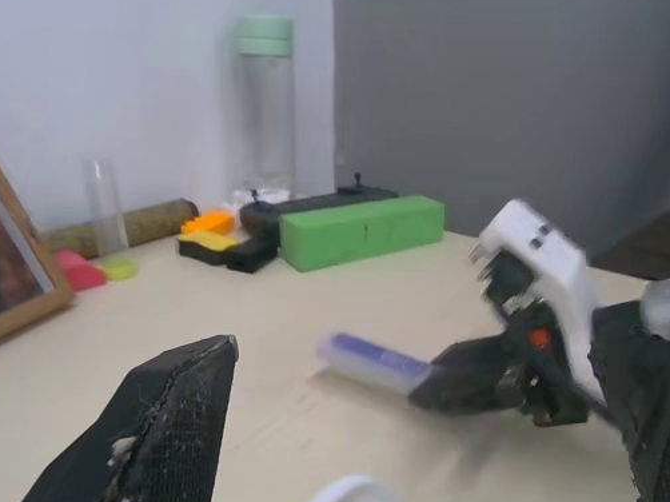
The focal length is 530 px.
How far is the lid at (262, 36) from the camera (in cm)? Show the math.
True size ≈ 7.2 cm
Endpoints: (236, 36), (292, 36)
Size in the image = 292 − 236 = 56 px
Distance = focal length × true size ÷ size in the image = 530 × 7.2 ÷ 56 = 68.1 cm
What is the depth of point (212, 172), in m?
0.71
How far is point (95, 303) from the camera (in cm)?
49.1
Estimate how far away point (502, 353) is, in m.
0.29
